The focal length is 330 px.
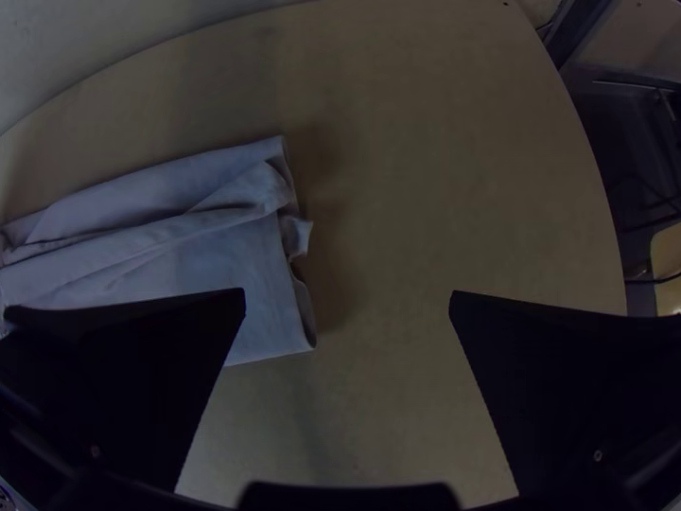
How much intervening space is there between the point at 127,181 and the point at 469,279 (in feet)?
1.068

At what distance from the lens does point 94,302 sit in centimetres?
25.8

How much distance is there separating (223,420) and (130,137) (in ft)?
0.972

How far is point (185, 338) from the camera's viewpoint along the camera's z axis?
0.240 feet

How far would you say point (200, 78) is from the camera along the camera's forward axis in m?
0.281

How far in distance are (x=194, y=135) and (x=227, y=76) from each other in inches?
2.82

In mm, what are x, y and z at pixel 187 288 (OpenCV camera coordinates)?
(-130, 31, 257)

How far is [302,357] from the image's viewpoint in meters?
0.248

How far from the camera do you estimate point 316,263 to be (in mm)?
255

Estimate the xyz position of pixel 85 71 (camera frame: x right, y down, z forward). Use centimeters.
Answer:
(-37.5, -24.8, 30.2)

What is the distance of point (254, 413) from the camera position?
24.5 cm

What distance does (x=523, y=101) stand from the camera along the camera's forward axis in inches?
10.13

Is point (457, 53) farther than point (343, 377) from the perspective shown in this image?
Yes

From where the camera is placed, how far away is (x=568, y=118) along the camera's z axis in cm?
25.2

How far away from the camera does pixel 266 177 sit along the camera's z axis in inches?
9.82

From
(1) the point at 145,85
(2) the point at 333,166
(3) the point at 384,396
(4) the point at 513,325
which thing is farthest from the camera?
(1) the point at 145,85

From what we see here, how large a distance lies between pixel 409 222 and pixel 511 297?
0.353ft

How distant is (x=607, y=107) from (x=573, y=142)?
4.977 ft

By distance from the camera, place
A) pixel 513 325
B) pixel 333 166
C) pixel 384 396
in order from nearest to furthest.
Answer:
pixel 513 325
pixel 384 396
pixel 333 166

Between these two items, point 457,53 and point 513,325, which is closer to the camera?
point 513,325

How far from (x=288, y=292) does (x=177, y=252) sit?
0.107 metres

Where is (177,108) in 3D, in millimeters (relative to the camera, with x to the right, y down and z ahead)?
(-170, -146, 278)

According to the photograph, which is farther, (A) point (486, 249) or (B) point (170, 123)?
(B) point (170, 123)
